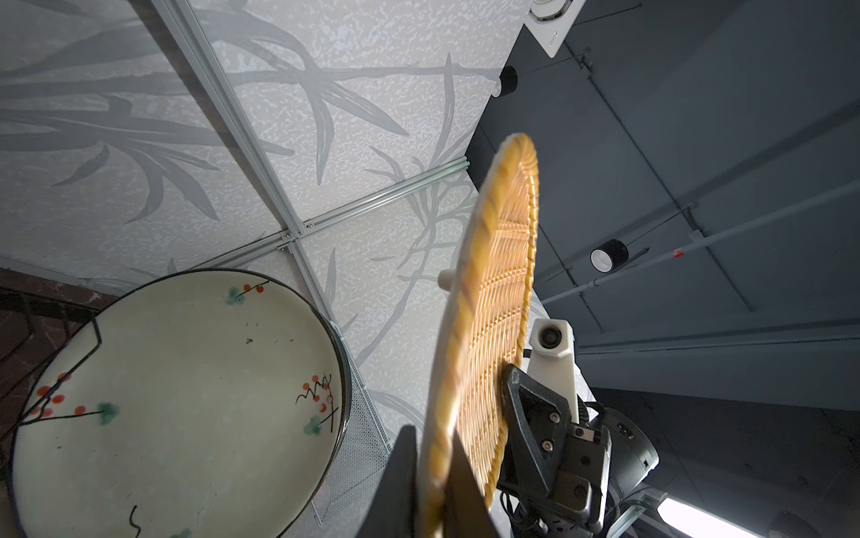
Query: How far forward along the gripper's axis does the cream floral plate at x=180, y=440 sit relative to the gripper's fingertips?
Result: 8.7 centimetres
Query: Side of the cream floral plate at x=180, y=440 with respect to the end effector: left or right?
Result: left
Query: Tell me the sideways distance I'd have to cover to line up with the orange woven-look round plate at x=485, y=320.
Result: 3.0 centimetres to the right
Query: Approach-axis distance from fingertips to the orange woven-look round plate at x=485, y=320, please.
Result: 6.6 centimetres
